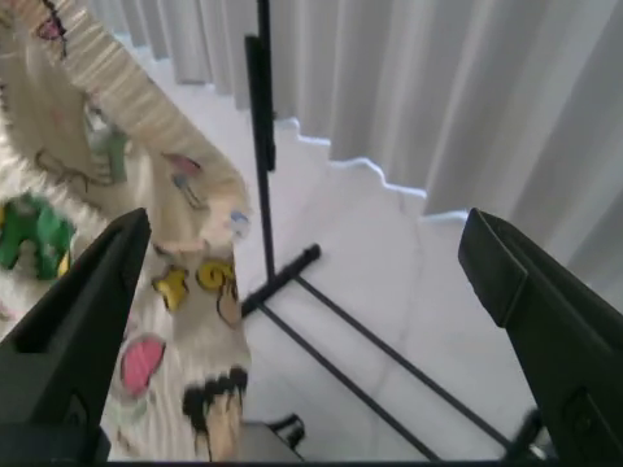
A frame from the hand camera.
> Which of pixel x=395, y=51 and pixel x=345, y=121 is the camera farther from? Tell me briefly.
Looks like pixel x=345, y=121.
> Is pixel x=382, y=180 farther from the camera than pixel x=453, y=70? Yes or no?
yes
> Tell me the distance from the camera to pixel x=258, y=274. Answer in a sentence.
That's 4.2ft.
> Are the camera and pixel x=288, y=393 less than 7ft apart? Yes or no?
yes
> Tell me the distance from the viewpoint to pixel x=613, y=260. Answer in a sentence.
I'd say 3.8ft.
